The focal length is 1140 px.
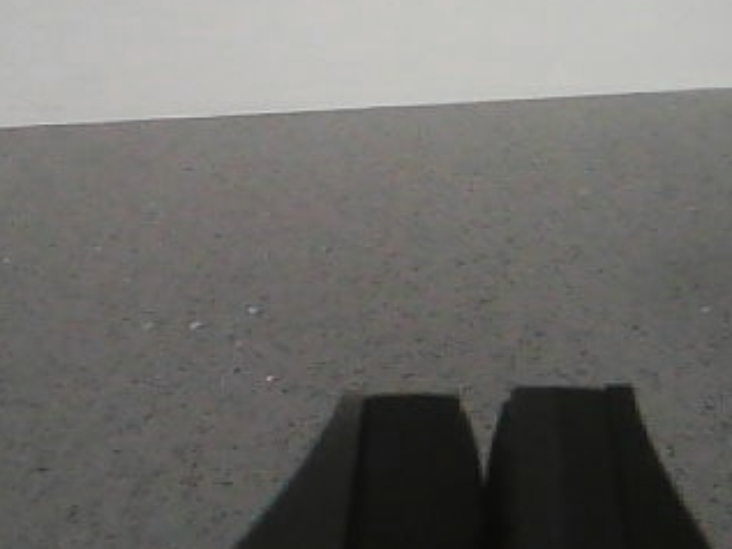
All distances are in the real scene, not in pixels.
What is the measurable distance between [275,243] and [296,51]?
202 mm

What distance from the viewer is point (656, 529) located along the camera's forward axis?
0.094 metres

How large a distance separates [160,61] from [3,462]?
36.0cm

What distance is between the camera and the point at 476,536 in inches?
3.62

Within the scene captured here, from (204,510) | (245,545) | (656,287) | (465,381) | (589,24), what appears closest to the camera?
(245,545)

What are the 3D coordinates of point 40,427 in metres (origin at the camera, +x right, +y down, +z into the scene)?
(-0.101, 0.047, 0.379)

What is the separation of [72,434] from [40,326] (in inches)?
3.31

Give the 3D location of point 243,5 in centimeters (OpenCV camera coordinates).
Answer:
(-7.0, -15.5, 65.8)

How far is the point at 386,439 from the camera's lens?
0.106m

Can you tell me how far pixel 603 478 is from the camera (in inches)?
3.92

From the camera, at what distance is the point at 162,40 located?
669 millimetres

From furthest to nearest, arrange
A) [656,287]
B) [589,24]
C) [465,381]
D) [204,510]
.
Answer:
[589,24] > [656,287] > [465,381] > [204,510]

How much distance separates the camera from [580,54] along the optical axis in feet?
2.166

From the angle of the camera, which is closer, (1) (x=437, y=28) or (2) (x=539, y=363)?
(2) (x=539, y=363)

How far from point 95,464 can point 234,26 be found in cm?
36.3

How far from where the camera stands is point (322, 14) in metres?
0.658

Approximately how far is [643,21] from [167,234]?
0.309 meters

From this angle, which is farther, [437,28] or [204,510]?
[437,28]

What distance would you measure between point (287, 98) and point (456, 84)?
100 millimetres

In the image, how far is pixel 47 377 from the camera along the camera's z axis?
1.349ft

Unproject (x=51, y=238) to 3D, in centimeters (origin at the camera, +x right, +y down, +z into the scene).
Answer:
(-13.8, -1.7, 52.6)

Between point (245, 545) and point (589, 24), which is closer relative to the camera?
point (245, 545)

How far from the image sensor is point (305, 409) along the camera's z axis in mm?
377
